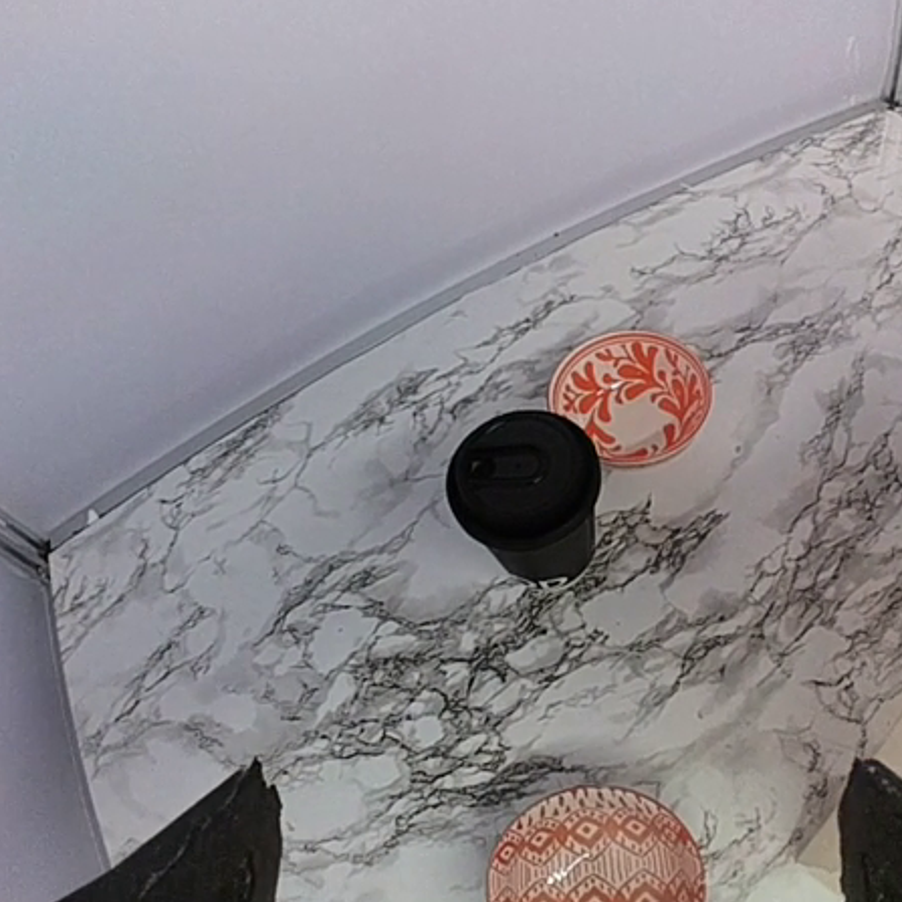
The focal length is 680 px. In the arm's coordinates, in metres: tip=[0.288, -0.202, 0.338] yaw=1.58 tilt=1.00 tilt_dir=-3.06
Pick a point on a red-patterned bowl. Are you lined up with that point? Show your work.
Red-patterned bowl: at (594, 858)
Where the gripper would land, going straight down: (628, 837)
Offset right in the image ≈ -0.021 m
Offset up in the image ≈ -0.012 m
Image right, in the arm's axes = (cos(yaw), sin(yaw)) = (cos(1.58), sin(1.58)) = (-0.009, 1.000)
Image up, in the arm's axes = (-sin(yaw), cos(yaw)) = (-1.000, -0.009)
Move = offset right × image right + offset up × image up = -0.021 × (-0.009, 1.000) + (-0.012) × (-1.000, -0.009) = (0.012, -0.021) m
Goal = tip + move = (0.288, -0.202) + (0.012, -0.021) = (0.300, -0.223) m
Distance to move = √(0.012² + (-0.021)²) = 0.024 m
Lined up (within 0.02 m)? 0.024 ≥ 0.02, so no
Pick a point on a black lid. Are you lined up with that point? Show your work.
Black lid: at (523, 477)
Where the gripper would land, going straight down: (628, 837)
Offset right in the image ≈ -0.045 m
Offset up in the image ≈ 0.190 m
Image right, in the arm's axes = (cos(yaw), sin(yaw)) = (cos(1.58), sin(1.58)) = (-0.009, 1.000)
Image up, in the arm's axes = (-sin(yaw), cos(yaw)) = (-1.000, -0.009)
Move = offset right × image right + offset up × image up = -0.045 × (-0.009, 1.000) + 0.190 × (-1.000, -0.009) = (-0.190, -0.047) m
Goal = tip + move = (0.288, -0.202) + (-0.190, -0.047) = (0.098, -0.249) m
Distance to move = √((-0.190)² + (-0.047)²) = 0.196 m
Lined up (within 0.02 m)? 0.196 ≥ 0.02, so no
